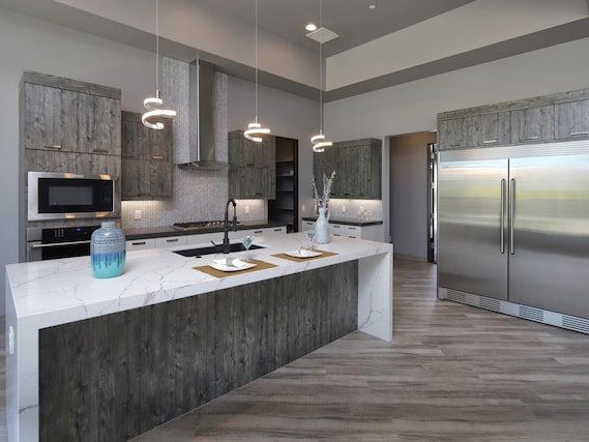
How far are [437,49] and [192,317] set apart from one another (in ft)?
16.0

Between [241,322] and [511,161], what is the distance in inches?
136

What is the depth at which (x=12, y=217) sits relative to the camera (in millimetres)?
4092

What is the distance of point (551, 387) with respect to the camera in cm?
251

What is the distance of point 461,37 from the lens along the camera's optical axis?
4702 mm

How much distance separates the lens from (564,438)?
77.8 inches

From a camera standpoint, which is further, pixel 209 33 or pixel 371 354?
pixel 209 33

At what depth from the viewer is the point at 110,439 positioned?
198cm

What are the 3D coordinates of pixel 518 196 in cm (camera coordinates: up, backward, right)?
(28, -388, 253)

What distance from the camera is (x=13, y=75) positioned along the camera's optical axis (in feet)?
13.2

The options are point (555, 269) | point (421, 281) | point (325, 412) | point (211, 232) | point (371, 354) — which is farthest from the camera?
point (421, 281)

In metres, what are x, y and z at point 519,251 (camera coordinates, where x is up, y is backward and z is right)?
(-0.34, -3.90, 2.55)

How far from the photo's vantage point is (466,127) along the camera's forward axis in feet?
14.1

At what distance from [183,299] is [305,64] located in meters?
5.19

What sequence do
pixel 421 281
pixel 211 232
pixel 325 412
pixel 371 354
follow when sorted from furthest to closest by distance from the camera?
pixel 421 281 > pixel 211 232 > pixel 371 354 > pixel 325 412

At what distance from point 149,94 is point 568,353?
5687mm

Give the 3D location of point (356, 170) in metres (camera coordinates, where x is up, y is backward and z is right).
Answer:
(0.95, -6.58, 1.17)

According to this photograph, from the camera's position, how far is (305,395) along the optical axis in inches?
96.8

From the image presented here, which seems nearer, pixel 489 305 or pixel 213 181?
pixel 489 305

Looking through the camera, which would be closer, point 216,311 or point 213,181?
point 216,311

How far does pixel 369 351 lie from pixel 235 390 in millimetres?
1226

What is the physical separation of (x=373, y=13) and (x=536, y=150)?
9.56ft

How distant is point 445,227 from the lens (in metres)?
4.56
